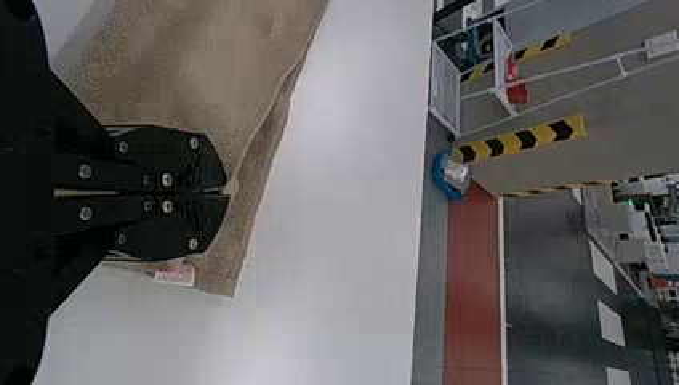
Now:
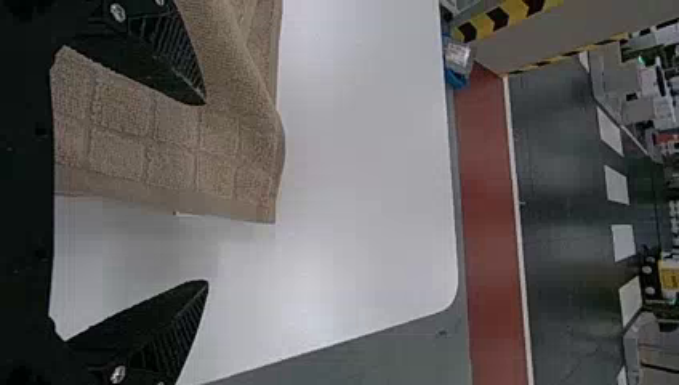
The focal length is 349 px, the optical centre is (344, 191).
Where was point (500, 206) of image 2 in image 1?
[486, 325]
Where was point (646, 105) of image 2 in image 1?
[637, 246]
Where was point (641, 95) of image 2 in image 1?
[632, 236]
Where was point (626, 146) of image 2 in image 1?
[620, 285]
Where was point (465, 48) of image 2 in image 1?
[463, 167]
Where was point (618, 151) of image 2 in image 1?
[612, 288]
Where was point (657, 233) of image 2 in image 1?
[658, 384]
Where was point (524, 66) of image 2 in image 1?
[518, 191]
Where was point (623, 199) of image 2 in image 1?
[618, 340]
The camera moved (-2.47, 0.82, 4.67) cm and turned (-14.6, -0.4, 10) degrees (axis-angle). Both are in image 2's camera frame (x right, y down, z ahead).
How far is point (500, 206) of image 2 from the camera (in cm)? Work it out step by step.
Same point in image 1: (486, 325)
Lens distortion: small
With the camera's turn undone = (486, 325) rotated by (14.6, 0.4, -10) degrees = (494, 206)
Disparity in x = 494 - 500 = -6 px, too small to triangulate
Depth: about 253.5 cm
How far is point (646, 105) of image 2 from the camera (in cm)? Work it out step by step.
Same point in image 1: (637, 246)
Lens distortion: small
With the camera's turn undone = (637, 246) rotated by (14.6, 0.4, -10) degrees = (642, 104)
Disparity in x = 642 - 646 = -4 px, too small to triangulate
Depth: about 649.0 cm
